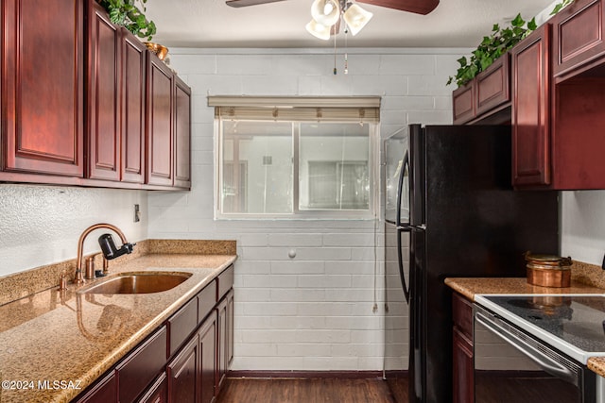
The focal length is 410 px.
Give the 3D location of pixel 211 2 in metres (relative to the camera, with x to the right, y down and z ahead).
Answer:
(-0.54, -1.18, 2.41)

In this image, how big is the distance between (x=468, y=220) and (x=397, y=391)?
1217 mm

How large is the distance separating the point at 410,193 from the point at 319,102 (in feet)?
4.01

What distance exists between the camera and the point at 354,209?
3215mm

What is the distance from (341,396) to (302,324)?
0.58 meters

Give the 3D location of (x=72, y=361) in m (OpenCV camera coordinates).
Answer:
(-0.62, 0.43, 1.09)

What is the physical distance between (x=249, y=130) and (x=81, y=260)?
1618mm

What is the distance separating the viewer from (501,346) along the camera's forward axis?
168 cm

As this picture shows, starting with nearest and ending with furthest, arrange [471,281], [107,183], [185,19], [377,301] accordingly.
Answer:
[107,183] < [471,281] < [185,19] < [377,301]

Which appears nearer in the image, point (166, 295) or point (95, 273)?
point (166, 295)

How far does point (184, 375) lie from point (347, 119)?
83.7 inches

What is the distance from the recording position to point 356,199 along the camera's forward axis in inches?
127

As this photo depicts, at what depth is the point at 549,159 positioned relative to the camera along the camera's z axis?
1.82 metres

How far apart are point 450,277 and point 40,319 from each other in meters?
1.91

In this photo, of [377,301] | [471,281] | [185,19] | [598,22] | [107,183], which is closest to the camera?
[598,22]

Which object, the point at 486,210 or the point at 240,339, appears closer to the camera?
the point at 486,210

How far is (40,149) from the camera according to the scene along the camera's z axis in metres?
1.30

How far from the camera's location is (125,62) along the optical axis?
1.94 metres

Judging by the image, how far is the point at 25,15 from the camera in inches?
48.8

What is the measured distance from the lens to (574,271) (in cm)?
219

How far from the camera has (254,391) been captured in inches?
115

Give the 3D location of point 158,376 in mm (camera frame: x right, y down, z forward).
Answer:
(-555, 674, 1564)

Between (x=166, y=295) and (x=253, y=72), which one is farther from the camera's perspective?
(x=253, y=72)
